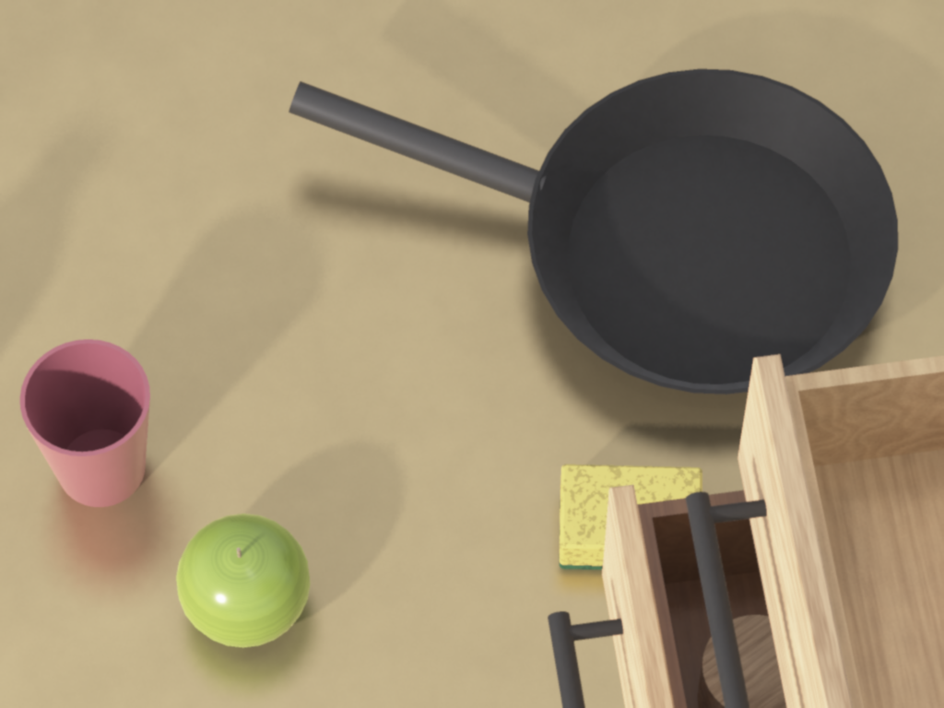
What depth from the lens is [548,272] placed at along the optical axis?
2.219 m

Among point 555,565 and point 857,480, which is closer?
point 857,480

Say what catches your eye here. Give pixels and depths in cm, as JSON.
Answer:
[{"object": "cup", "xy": [89, 418], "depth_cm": 218.7}]

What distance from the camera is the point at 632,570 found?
5.355ft

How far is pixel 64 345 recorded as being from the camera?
2117mm

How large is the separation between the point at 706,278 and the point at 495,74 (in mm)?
210

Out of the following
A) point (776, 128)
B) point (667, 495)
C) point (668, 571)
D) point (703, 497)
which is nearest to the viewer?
point (703, 497)

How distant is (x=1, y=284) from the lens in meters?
2.251

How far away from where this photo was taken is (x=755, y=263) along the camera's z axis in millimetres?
2253

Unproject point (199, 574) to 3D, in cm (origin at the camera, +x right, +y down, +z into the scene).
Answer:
(-16.5, 13.4, 208.4)

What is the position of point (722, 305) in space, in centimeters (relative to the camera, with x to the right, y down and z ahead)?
(16.3, -3.2, 223.9)

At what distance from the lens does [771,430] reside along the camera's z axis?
1530mm

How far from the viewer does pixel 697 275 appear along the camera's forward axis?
2.249 meters

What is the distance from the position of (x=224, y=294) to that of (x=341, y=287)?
77mm

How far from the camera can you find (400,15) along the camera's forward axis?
92.28 inches

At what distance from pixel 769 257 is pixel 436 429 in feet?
0.821

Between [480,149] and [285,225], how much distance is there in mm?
141

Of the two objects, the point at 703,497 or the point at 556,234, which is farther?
the point at 556,234
